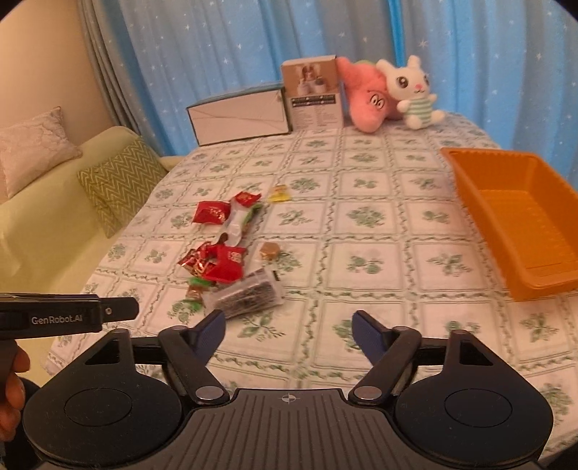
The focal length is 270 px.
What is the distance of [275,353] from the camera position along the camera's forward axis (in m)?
0.242

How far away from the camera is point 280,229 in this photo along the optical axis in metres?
0.373

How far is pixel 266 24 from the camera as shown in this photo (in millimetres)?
731

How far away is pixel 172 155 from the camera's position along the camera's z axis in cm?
138.4

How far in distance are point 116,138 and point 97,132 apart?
288 mm

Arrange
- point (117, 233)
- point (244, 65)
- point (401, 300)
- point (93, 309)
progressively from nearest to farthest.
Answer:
point (93, 309), point (401, 300), point (244, 65), point (117, 233)

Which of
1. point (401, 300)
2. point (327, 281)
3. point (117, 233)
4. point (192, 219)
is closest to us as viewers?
point (401, 300)

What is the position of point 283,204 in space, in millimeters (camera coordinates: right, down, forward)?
(-8, -72, 418)

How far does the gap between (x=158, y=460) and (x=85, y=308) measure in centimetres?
14.7

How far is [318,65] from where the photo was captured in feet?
1.715

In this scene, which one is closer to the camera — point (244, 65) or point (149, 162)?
point (244, 65)

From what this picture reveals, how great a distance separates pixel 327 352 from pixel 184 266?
0.637 ft

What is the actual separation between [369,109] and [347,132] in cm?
8.0

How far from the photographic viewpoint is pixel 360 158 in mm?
473

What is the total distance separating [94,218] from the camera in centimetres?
109.0

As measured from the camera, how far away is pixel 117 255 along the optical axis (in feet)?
1.335

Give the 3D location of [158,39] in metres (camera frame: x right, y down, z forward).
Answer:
(-0.619, -1.006, 0.884)

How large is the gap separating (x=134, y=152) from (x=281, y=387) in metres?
1.343

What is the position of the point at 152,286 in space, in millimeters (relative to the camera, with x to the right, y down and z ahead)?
(-186, 49, 337)

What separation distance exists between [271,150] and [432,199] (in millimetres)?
366

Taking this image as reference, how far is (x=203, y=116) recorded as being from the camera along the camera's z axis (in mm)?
644

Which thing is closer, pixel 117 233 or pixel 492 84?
pixel 492 84

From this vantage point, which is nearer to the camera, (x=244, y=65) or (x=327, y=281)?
(x=327, y=281)
